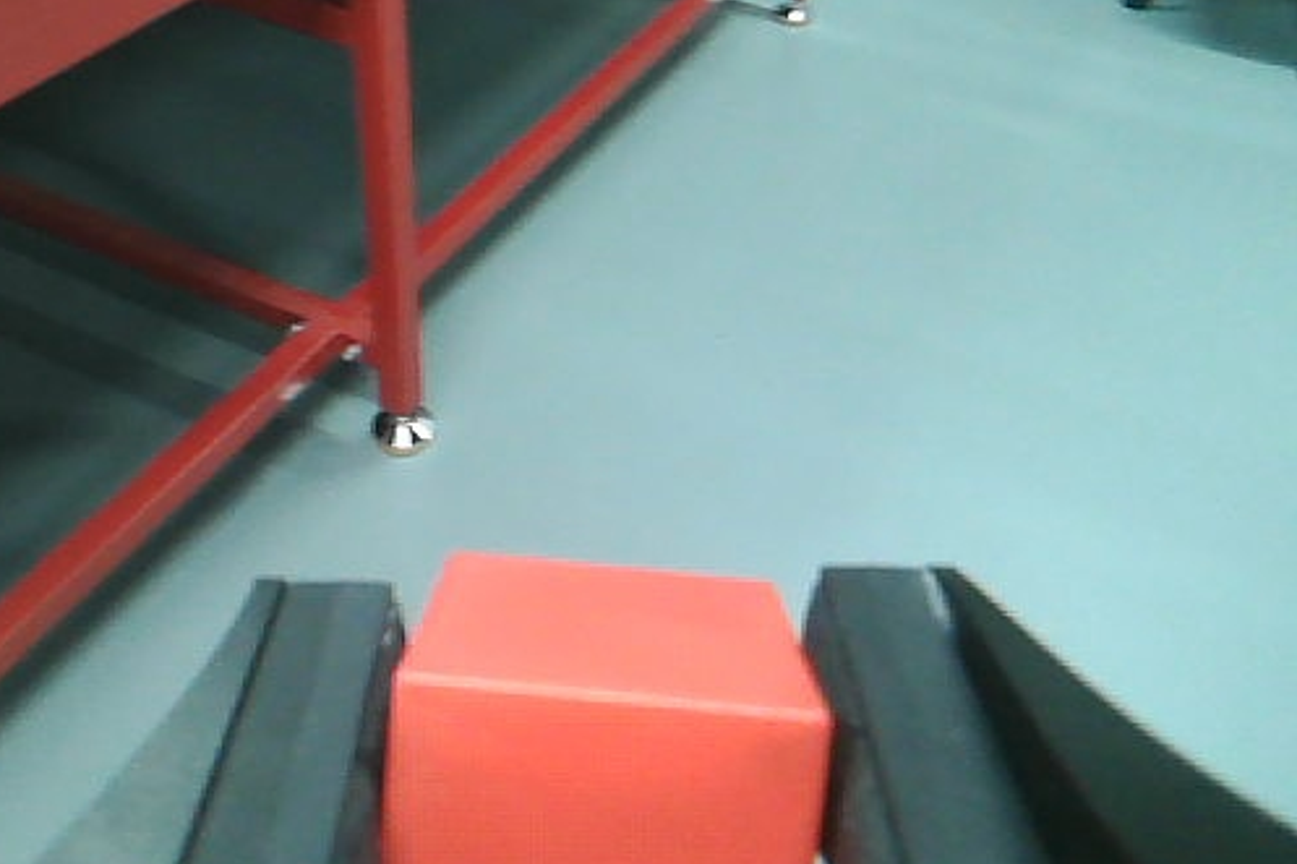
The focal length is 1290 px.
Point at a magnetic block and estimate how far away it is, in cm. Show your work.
Position in the image: (609, 742)
Opposite edges: (390, 762), (822, 798)
Span in the image = sqrt((822 - 390)^2 + (798 - 762)^2) = 433 px
Actual span: about 3.3 cm
Distance from the camera = focal length * actual span / span in the image = 1290 * 3.3 / 433 = 9.8 cm
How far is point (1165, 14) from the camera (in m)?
2.661
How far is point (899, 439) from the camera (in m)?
1.626
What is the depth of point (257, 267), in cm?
182.7
